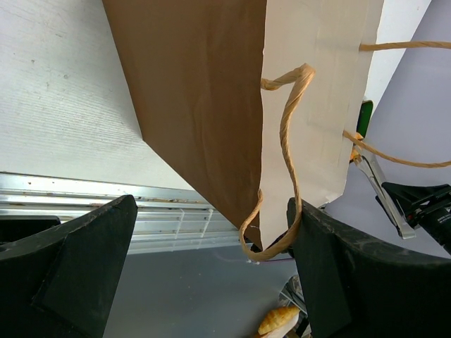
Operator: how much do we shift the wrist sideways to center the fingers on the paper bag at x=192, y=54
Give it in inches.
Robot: 0.6 inches to the left
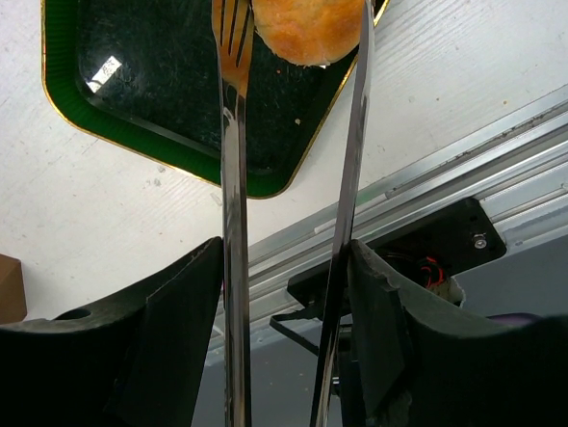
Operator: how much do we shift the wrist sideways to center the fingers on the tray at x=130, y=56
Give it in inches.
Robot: 4.3 inches to the left
